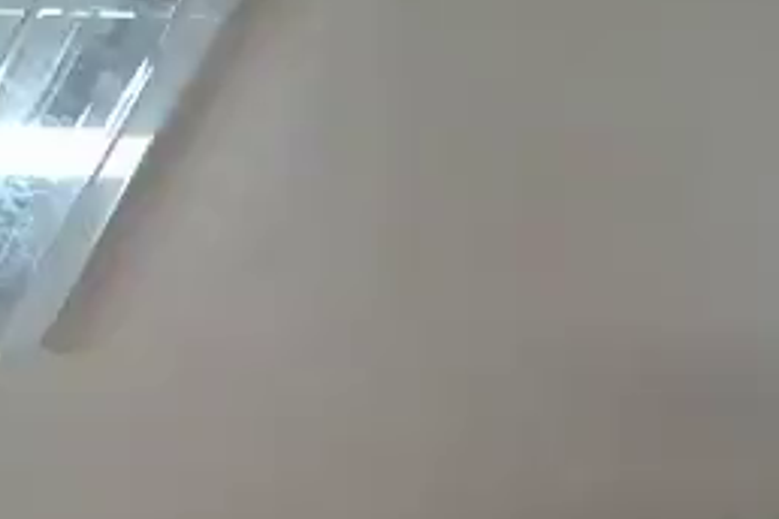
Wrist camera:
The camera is 63.6 cm above the table.
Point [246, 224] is 0.0 cm above the table.
